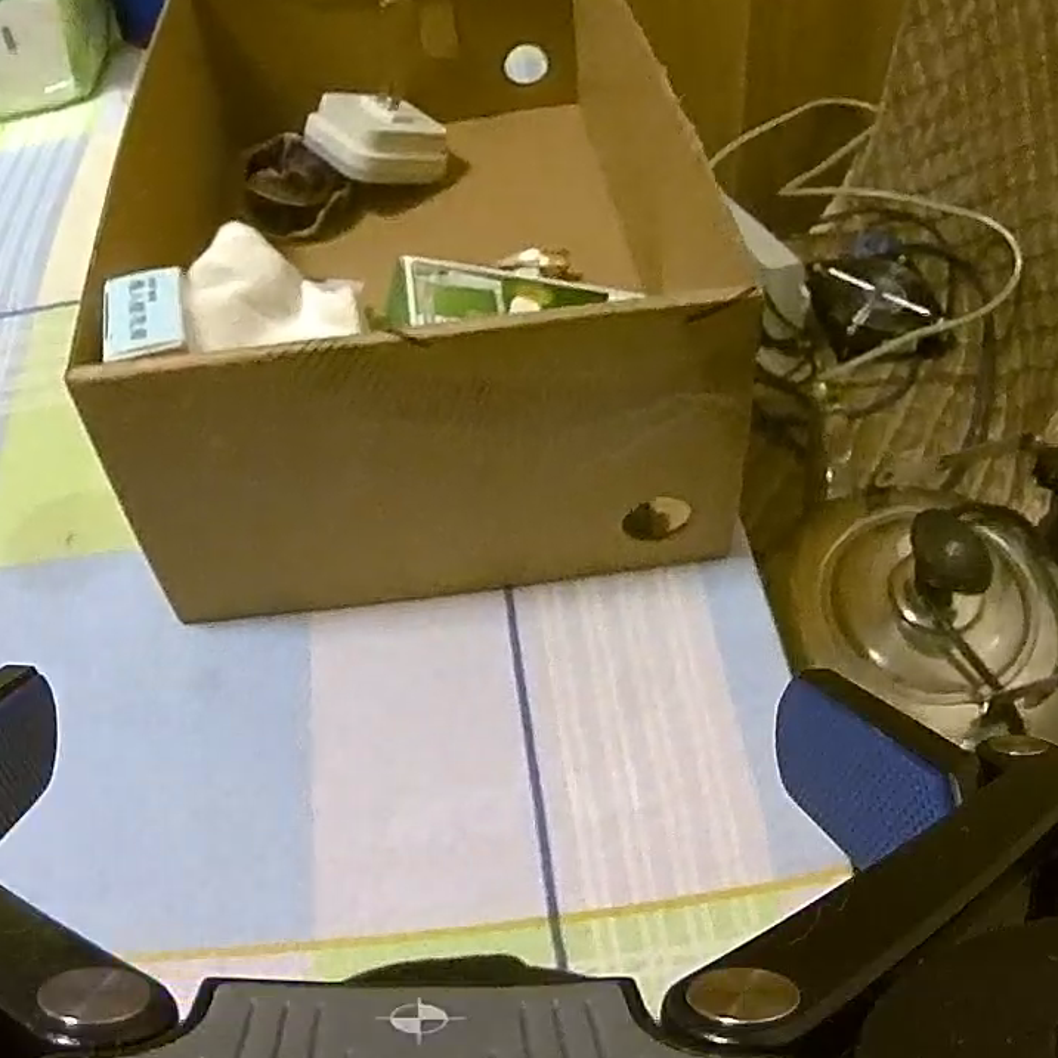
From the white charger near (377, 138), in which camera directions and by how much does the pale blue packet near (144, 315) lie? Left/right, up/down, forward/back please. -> Left by 6 centimetres, down by 11 centimetres, back by 22 centimetres
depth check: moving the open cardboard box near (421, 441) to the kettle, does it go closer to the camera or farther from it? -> Farther
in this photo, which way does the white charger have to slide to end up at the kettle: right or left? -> Right
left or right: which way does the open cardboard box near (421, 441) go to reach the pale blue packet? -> Left
